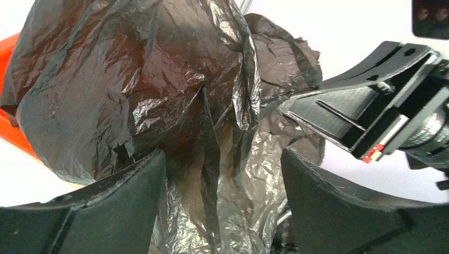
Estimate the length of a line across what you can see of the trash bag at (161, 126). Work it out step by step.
Real size ≈ 23.0 cm
Edge pixels: (19, 126), (304, 126)
Size in the image = 304 − 19 = 285 px
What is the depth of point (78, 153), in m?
0.157
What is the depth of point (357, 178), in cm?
75.9
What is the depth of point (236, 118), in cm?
13.5
